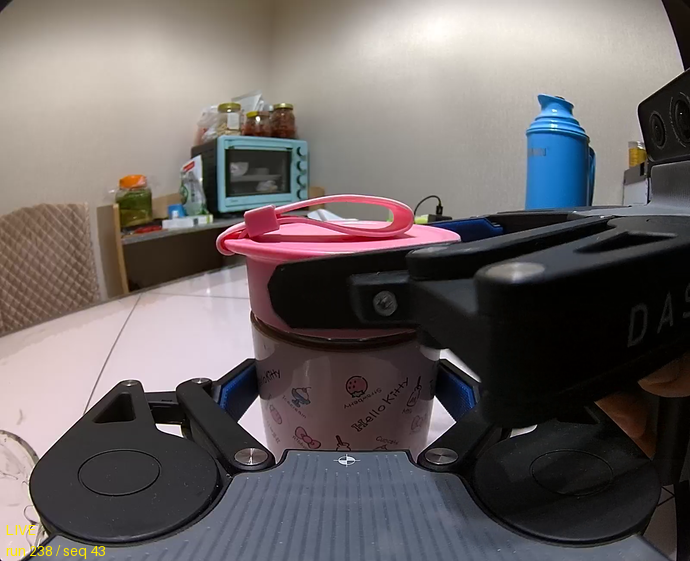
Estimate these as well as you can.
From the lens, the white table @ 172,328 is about 35.6 centimeters away.
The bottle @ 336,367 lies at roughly 9.8 centimeters from the camera.
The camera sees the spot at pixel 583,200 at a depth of 42.1 centimeters.
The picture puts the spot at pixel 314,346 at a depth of 9.8 centimeters.
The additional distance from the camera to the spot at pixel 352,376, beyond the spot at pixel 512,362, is 5.7 centimeters.
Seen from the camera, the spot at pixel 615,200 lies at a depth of 68.8 centimeters.
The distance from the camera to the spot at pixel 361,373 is 9.9 centimeters.
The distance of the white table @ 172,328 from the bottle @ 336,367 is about 33.4 centimeters.
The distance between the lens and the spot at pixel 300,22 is 118.3 centimeters.
